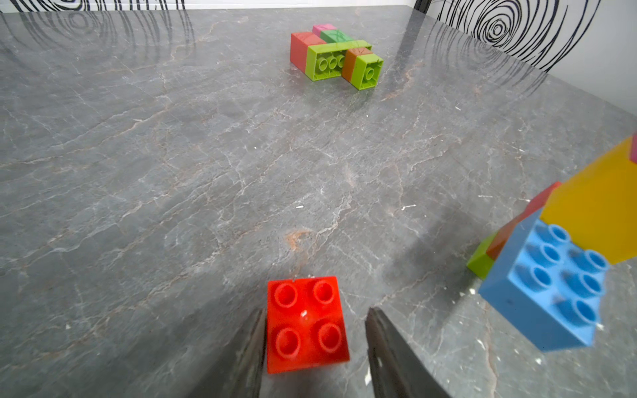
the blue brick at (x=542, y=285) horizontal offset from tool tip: right by 90 mm
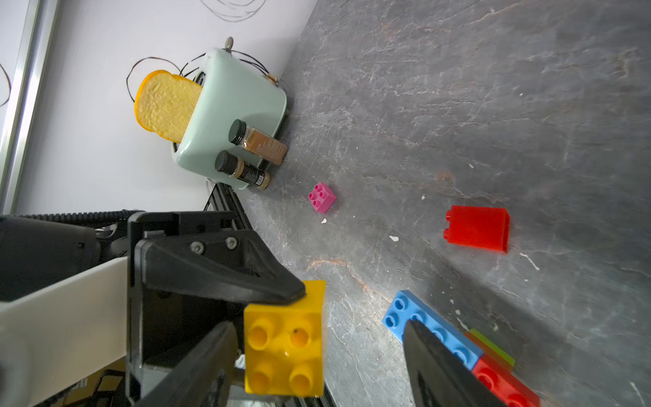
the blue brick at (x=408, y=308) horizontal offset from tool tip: right by 71 mm
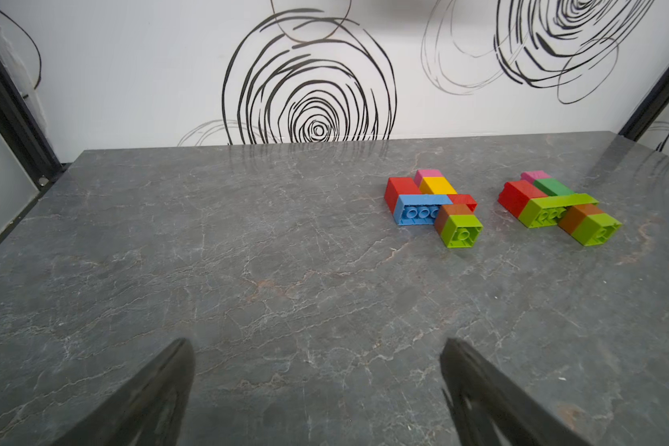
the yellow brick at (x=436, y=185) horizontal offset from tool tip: right by 157 mm
